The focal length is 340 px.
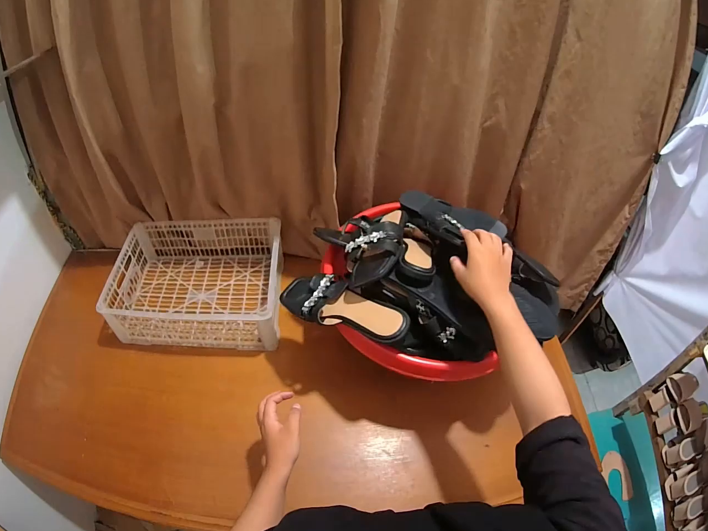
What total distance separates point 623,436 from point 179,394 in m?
1.277

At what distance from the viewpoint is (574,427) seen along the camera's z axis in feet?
1.008

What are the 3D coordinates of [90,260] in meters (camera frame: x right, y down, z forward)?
(-0.934, -0.012, 0.942)

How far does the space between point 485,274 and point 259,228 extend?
61.5cm

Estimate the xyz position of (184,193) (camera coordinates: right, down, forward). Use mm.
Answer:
(-436, -183, 783)

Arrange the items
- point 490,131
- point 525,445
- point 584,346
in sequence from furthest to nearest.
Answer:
point 584,346, point 490,131, point 525,445

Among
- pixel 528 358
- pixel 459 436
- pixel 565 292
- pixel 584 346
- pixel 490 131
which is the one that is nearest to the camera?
pixel 528 358

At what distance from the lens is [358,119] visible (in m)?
0.661

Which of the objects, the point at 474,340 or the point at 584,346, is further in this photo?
the point at 584,346

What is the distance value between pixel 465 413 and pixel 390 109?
0.694 meters

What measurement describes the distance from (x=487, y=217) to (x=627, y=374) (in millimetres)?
1711

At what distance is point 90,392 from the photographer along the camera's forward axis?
603 millimetres

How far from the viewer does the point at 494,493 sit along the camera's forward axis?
0.524m

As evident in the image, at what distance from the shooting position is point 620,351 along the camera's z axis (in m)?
1.297

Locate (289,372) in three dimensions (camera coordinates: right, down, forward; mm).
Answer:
(-145, 241, 730)

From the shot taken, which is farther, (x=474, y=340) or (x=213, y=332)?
(x=213, y=332)

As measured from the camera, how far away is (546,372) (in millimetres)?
376

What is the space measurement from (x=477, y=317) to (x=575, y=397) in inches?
19.08

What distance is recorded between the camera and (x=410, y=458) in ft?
1.992

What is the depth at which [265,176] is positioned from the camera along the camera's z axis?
748mm

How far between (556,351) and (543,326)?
1.146 feet

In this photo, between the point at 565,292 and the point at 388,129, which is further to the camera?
the point at 565,292

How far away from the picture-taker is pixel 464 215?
0.774m
